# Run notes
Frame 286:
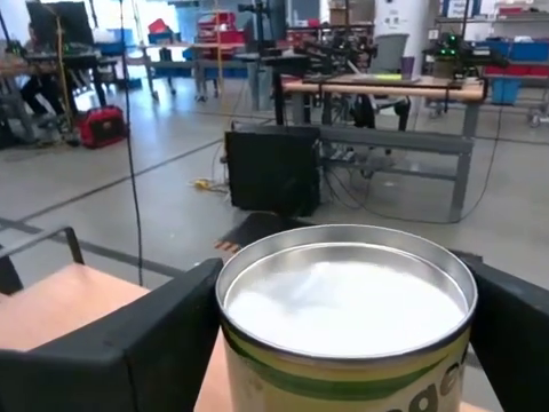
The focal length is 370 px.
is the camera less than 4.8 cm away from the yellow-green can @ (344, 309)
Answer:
no
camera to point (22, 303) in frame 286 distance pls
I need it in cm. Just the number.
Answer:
27
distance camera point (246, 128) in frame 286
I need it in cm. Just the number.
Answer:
260
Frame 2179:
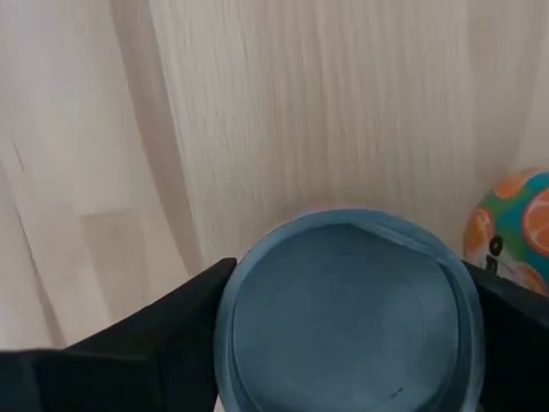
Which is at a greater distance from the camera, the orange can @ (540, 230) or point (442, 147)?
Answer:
point (442, 147)
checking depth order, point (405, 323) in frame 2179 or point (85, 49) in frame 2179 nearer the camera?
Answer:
point (405, 323) in frame 2179
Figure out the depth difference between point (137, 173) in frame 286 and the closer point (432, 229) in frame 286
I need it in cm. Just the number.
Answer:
120
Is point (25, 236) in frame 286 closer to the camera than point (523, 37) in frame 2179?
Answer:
no
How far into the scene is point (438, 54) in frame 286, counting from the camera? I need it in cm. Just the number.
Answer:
226
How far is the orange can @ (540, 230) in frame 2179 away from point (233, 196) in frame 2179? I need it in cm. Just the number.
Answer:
11
